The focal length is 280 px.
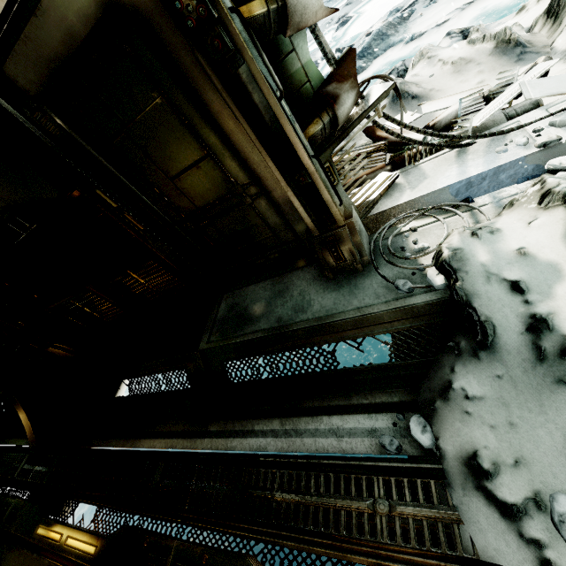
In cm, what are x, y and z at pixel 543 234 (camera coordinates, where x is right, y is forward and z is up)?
(160, 174, 30)

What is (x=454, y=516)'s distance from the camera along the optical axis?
5.37ft

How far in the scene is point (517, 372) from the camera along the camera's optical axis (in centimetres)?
164

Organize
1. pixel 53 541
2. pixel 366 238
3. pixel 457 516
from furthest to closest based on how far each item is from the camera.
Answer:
pixel 53 541 → pixel 366 238 → pixel 457 516

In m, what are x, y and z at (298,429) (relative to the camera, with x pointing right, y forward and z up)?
(0.14, 2.48, -1.28)

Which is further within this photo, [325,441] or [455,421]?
[325,441]

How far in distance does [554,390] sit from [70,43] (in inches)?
142

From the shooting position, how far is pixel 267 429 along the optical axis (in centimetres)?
265

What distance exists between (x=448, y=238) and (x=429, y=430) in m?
1.38

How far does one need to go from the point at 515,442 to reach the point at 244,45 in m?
2.69

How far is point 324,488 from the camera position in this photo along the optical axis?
6.84 ft

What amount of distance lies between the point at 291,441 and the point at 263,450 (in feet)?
0.95

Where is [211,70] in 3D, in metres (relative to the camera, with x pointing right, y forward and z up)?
(-0.43, 1.73, 1.30)

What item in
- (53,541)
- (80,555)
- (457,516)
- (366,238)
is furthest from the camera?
(53,541)

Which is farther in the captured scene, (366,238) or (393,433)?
(366,238)

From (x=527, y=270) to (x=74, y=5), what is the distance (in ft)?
10.4

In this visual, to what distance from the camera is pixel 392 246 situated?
255cm

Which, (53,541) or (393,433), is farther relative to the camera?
(53,541)

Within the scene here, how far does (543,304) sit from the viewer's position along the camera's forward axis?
1610 mm

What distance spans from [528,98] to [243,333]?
137 inches

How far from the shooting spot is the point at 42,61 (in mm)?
1966

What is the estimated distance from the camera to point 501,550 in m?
1.46

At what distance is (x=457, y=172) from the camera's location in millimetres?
2650
